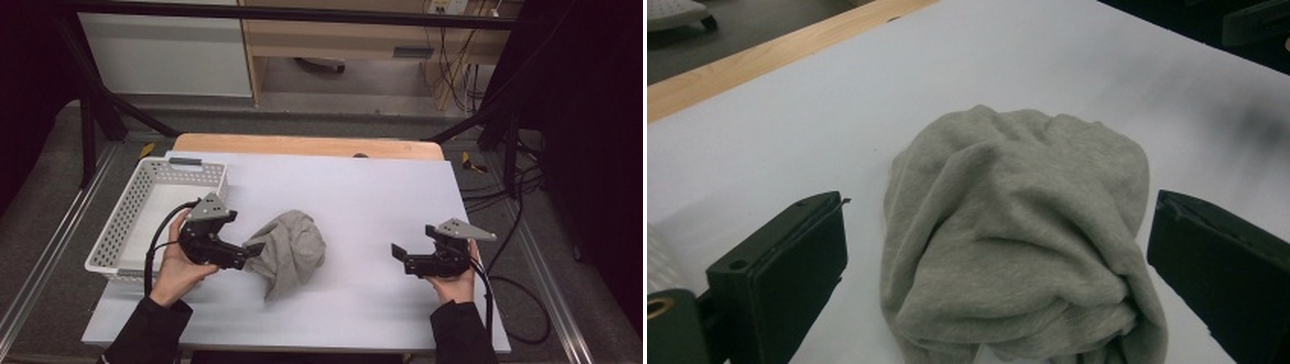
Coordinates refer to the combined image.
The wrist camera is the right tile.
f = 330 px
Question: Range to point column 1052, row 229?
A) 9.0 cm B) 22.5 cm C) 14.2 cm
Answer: C

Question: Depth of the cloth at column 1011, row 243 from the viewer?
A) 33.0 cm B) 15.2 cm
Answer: B

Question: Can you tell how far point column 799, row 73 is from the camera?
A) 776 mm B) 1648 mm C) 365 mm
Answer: C

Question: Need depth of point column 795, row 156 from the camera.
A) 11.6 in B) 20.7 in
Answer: A

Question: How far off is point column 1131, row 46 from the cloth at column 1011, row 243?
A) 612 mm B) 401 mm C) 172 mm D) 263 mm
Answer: B

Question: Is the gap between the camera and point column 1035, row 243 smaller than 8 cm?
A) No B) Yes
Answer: A

